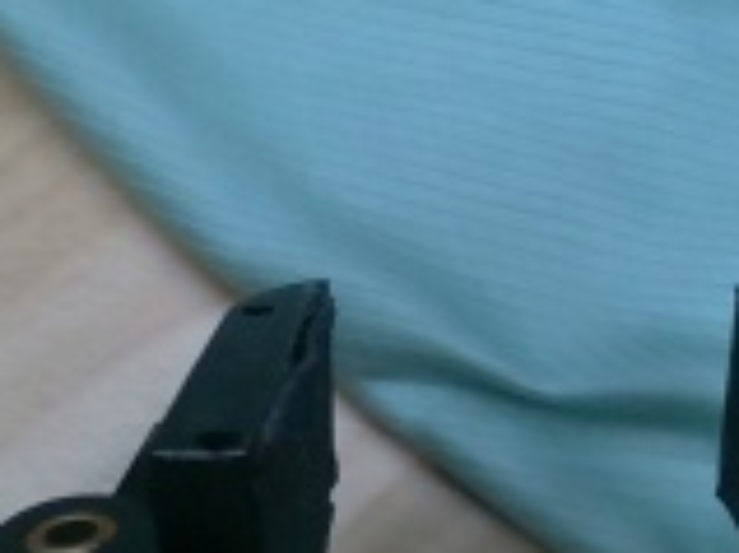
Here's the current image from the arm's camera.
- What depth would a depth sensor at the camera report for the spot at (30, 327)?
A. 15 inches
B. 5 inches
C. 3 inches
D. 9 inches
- B.
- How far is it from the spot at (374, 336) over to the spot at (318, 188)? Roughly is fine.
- 1 inch.
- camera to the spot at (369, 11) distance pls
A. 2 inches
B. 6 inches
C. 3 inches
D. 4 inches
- B.
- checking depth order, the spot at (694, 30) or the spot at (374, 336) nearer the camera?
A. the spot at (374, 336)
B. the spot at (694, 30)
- A.
